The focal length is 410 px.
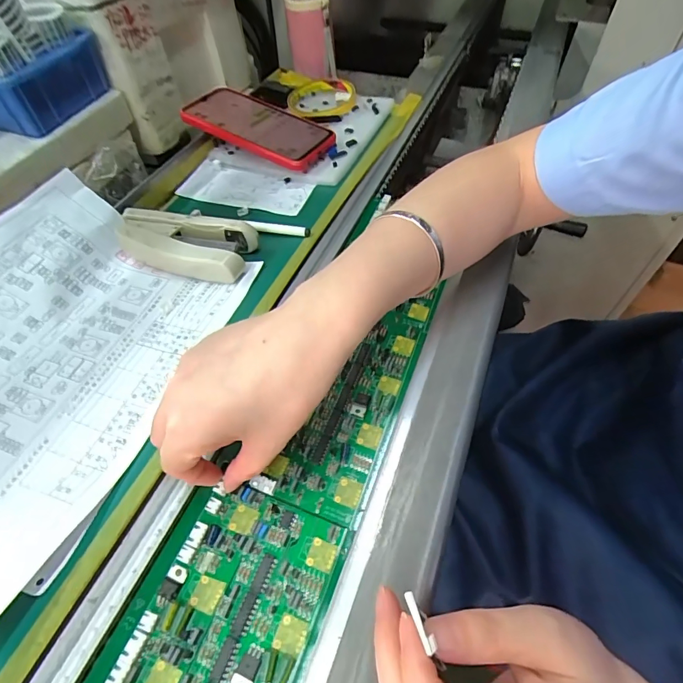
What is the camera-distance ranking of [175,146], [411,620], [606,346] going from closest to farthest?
1. [411,620]
2. [606,346]
3. [175,146]

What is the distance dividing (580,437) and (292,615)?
0.34 metres

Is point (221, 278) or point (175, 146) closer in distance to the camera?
point (221, 278)

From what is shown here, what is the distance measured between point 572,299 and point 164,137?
85.3cm

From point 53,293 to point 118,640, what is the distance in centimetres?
24.7

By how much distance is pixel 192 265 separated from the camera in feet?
1.09

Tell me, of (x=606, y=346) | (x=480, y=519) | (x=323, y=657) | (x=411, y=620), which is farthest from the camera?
(x=606, y=346)

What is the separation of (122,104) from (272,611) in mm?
548

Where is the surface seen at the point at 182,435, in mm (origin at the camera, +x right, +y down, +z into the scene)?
(-73, 43, 188)

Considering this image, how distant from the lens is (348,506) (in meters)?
0.24

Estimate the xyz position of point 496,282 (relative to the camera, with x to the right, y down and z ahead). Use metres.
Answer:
(0.127, -0.049, 0.335)

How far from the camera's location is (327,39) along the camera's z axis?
57.3cm

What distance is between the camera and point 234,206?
413 millimetres

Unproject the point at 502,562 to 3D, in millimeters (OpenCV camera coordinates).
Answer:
(139, 191, 354)

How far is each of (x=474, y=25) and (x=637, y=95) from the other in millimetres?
670

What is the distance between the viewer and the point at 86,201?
0.36m

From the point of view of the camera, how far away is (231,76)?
645 mm

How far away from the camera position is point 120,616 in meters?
0.22

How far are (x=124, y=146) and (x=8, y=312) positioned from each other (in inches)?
11.50

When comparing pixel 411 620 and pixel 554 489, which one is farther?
pixel 554 489

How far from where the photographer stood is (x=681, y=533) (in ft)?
1.04

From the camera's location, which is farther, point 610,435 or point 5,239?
point 610,435

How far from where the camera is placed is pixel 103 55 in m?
0.46
